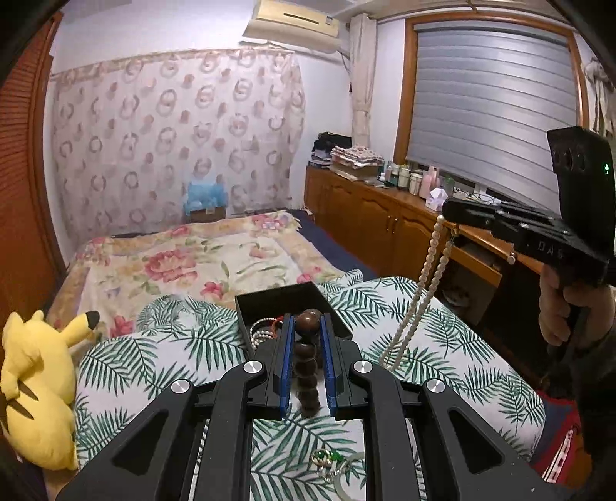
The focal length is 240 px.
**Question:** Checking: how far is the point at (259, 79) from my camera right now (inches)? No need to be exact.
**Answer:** Its depth is about 61 inches.

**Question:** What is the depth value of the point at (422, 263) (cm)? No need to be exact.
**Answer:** About 132 centimeters.

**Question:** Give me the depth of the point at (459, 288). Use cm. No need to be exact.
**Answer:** Around 142 centimeters.

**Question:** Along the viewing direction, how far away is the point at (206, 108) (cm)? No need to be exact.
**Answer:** Roughly 149 centimeters from the viewpoint.

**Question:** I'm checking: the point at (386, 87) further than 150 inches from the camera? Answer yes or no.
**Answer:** no

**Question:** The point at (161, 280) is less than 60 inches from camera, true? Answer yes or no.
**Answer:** yes

